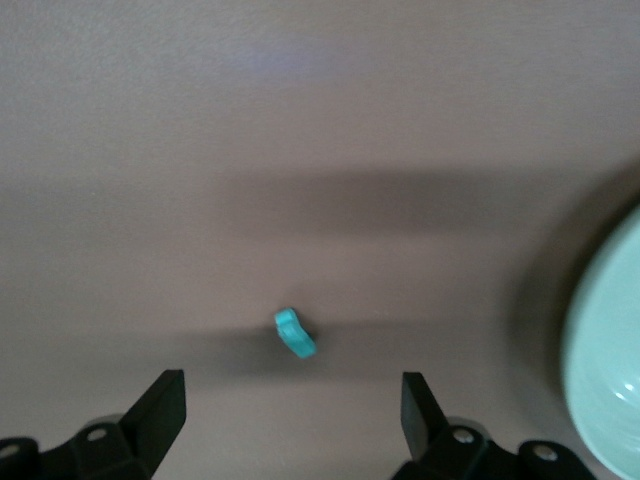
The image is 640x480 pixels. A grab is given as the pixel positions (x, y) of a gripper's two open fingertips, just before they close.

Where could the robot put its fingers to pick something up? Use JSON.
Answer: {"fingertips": [[269, 347], [323, 314]]}

